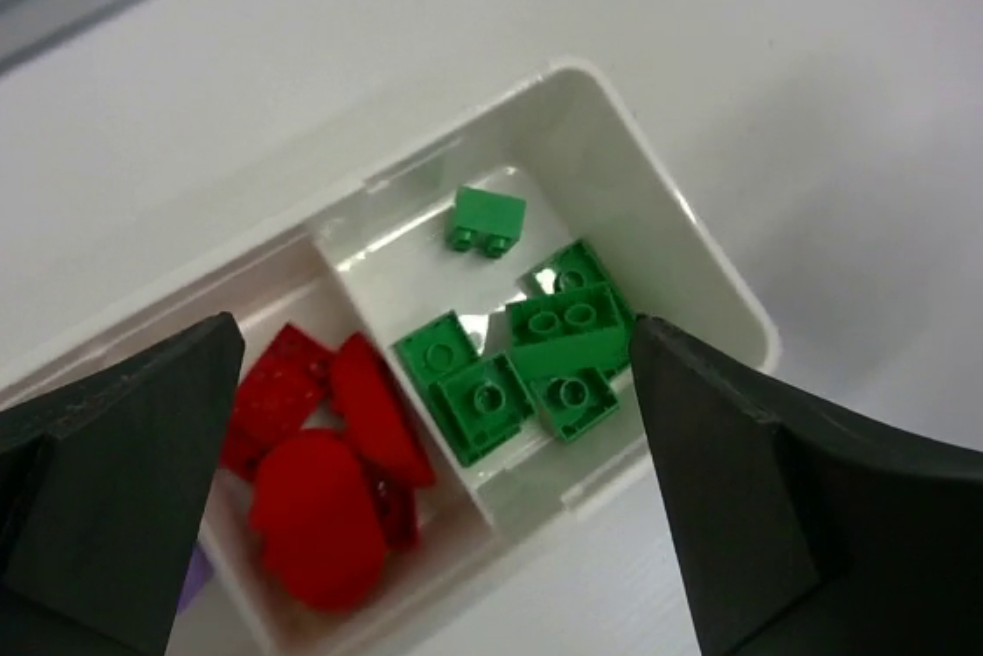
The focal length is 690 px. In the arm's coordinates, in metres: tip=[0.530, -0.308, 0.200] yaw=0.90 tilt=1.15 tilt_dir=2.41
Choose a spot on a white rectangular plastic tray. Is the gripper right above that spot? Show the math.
White rectangular plastic tray: at (369, 266)
Where the gripper would land: (406, 377)
Offset right in the image ~ -0.015 m
Offset up in the image ~ 0.058 m
Image right, in the arm's axes = (cos(yaw), sin(yaw)) = (cos(0.90), sin(0.90)) = (0.622, 0.783)
Image up, in the arm's axes = (-sin(yaw), cos(yaw)) = (-0.783, 0.622)
Move = offset right * image right + offset up * image up = -0.015 * (0.622, 0.783) + 0.058 * (-0.783, 0.622) = (-0.055, 0.024) m
New position = tip + move = (0.530, -0.308) + (-0.055, 0.024) = (0.475, -0.284) m
Length of the move = sqrt((-0.055)**2 + 0.024**2) = 0.060 m
Lined up (within 0.02 m)? 0.060 >= 0.02, so no
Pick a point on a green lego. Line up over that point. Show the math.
Green lego: at (571, 331)
Where the gripper would land: (406, 377)
Offset right in the image ~ 0.075 m
Offset up in the image ~ 0.024 m
Image right, in the arm's axes = (cos(yaw), sin(yaw)) = (cos(0.90), sin(0.90)) = (0.622, 0.783)
Image up, in the arm's axes = (-sin(yaw), cos(yaw)) = (-0.783, 0.622)
Move = offset right * image right + offset up * image up = 0.075 * (0.622, 0.783) + 0.024 * (-0.783, 0.622) = (0.028, 0.074) m
New position = tip + move = (0.530, -0.308) + (0.028, 0.074) = (0.558, -0.234) m
Length of the move = sqrt(0.028**2 + 0.074**2) = 0.079 m
Already lined up (within 0.02 m)? 0.079 >= 0.02, so no
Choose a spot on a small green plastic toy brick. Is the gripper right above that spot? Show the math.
Small green plastic toy brick: at (485, 219)
Where the gripper would land: (406, 377)
Offset right in the image ~ 0.036 m
Offset up in the image ~ 0.073 m
Image right, in the arm's axes = (cos(yaw), sin(yaw)) = (cos(0.90), sin(0.90)) = (0.622, 0.783)
Image up, in the arm's axes = (-sin(yaw), cos(yaw)) = (-0.783, 0.622)
Move = offset right * image right + offset up * image up = 0.036 * (0.622, 0.783) + 0.073 * (-0.783, 0.622) = (-0.035, 0.074) m
New position = tip + move = (0.530, -0.308) + (-0.035, 0.074) = (0.495, -0.234) m
Length of the move = sqrt((-0.035)**2 + 0.074**2) = 0.082 m
Lined up (within 0.02 m)? 0.082 >= 0.02, so no
